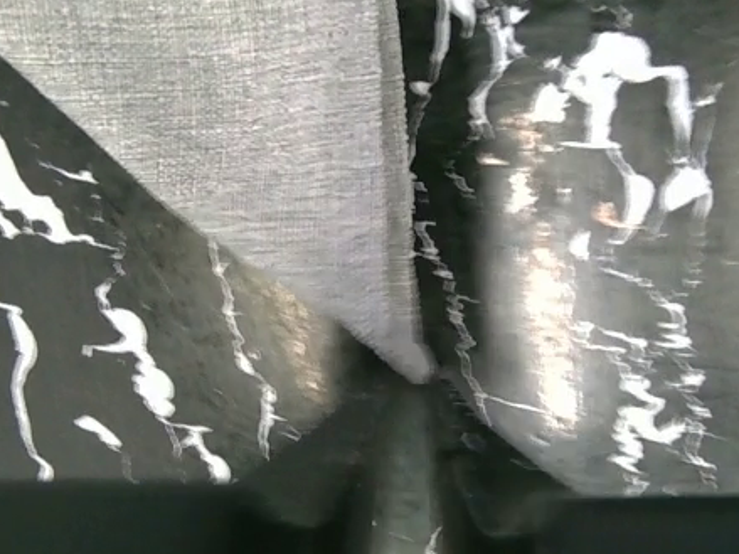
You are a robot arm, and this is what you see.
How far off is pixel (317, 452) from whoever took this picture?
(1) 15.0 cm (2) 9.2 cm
(2)

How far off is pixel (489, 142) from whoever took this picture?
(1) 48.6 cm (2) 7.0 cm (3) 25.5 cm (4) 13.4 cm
(4)

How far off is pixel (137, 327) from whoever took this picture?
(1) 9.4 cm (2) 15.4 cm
(2)

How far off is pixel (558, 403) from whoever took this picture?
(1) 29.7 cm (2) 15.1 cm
(2)

